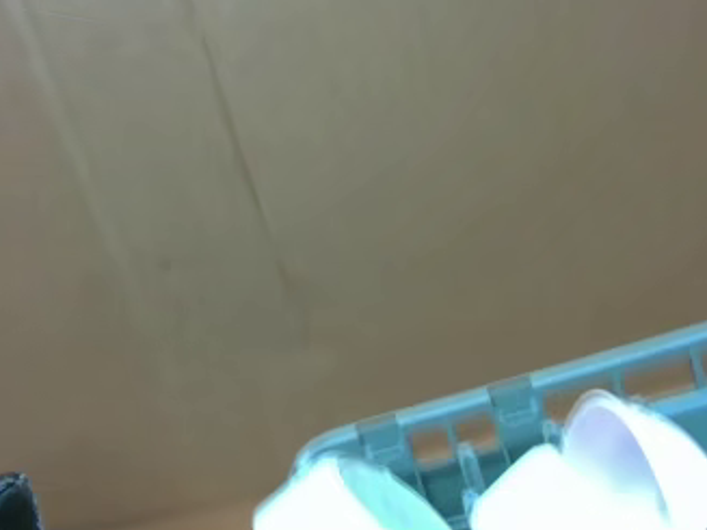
d(the spot at pixel (468, 301), the spot at pixel (548, 128)) (cm) ... 16.2
depth of the spot at pixel (548, 128) (cm) ... 56.9
the spot at pixel (556, 167) depth (from camera) (cm) ... 57.6
camera-to-spot at pixel (241, 171) distance (cm) ... 60.9
the spot at pixel (697, 130) depth (cm) ... 55.6
measured distance the spot at pixel (532, 24) to the spot at pixel (697, 130) (cm) ... 15.8
the spot at pixel (468, 301) distance from viewpoint (cm) ... 61.4
point-to-point distance the spot at pixel (199, 438)–the spot at pixel (241, 171) (cm) ... 26.2
